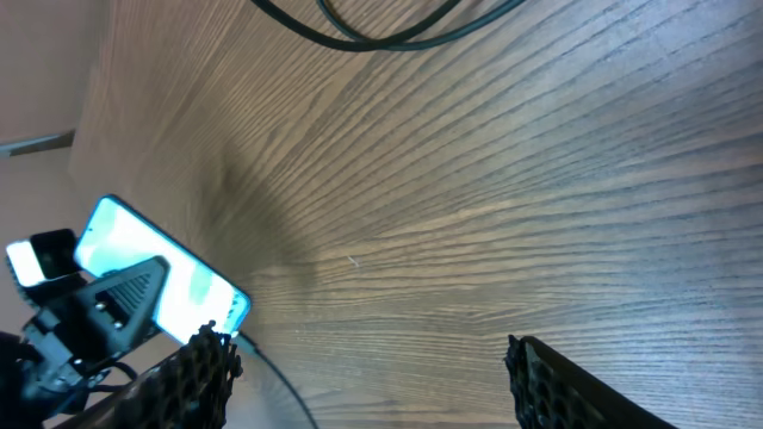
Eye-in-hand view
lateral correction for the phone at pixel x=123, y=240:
left
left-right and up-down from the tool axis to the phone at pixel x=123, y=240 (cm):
21.2 to the left and 8.1 down
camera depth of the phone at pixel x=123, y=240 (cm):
31.7
